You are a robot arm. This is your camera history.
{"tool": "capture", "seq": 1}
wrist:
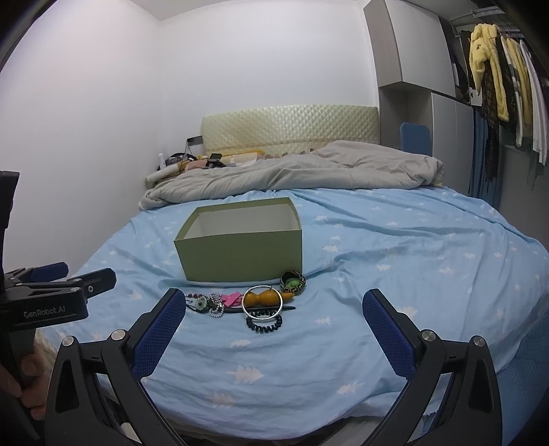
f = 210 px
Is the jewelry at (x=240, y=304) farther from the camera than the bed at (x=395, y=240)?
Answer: no
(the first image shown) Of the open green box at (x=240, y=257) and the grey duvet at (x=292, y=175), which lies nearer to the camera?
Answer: the open green box
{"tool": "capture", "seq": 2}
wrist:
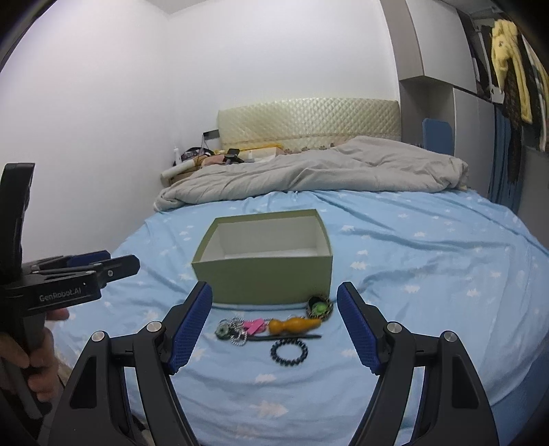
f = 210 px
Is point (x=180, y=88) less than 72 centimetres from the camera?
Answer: no
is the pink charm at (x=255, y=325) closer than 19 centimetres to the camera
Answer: no
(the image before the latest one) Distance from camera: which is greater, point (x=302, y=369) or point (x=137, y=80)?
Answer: point (x=137, y=80)
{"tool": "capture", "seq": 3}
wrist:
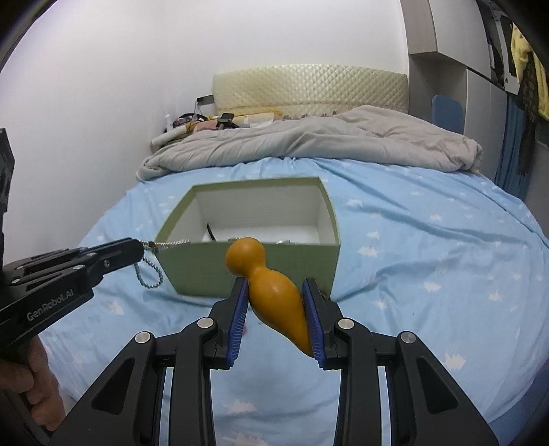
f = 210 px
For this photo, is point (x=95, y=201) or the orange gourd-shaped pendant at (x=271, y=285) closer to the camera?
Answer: the orange gourd-shaped pendant at (x=271, y=285)
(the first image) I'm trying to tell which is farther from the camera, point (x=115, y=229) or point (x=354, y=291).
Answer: point (x=115, y=229)
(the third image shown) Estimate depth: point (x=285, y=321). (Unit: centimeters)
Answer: 10.2 centimetres
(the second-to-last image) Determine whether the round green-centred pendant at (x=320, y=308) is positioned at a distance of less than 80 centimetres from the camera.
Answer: yes
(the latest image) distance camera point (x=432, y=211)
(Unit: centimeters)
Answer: 42.9 centimetres
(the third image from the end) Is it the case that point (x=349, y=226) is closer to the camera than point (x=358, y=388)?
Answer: no
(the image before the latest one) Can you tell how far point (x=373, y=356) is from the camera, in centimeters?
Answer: 6.1 centimetres
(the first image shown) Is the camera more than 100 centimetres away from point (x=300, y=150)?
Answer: yes
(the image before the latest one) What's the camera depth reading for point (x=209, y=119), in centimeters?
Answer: 183.5 centimetres
